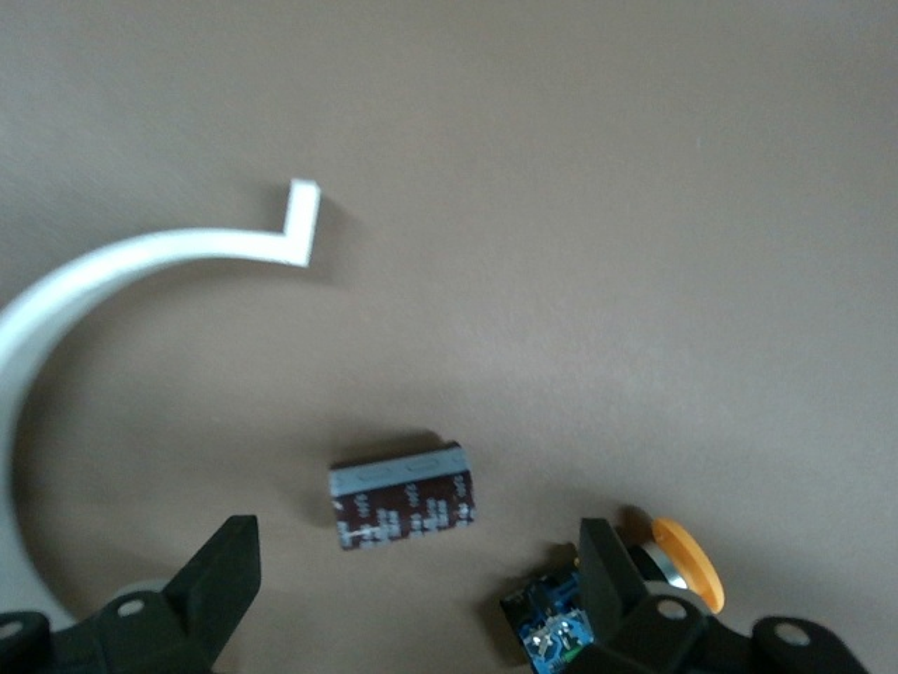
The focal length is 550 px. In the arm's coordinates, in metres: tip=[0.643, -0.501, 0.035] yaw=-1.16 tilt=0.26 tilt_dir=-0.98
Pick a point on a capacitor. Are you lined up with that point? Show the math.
Capacitor: at (403, 496)
Spot straight below the gripper: (409, 529)
Gap right in the picture ~ -0.002 m
Gap up in the picture ~ 0.011 m
Picture right, in the arm's axes = (cos(yaw), sin(yaw)) = (cos(-1.16), sin(-1.16)) = (0.399, -0.917)
Picture up, in the arm's axes = (-sin(yaw), cos(yaw)) = (0.917, 0.399)
Move = gap right * picture right + gap up * picture up = -0.002 * (0.399, -0.917) + 0.011 * (0.917, 0.399) = (0.009, 0.006) m
New position = tip + move = (0.643, -0.501) + (0.009, 0.006) = (0.652, -0.495) m
Length of the move = sqrt(0.009**2 + 0.006**2) = 0.011 m
Lined up (within 0.02 m)? 0.011 < 0.02, so yes
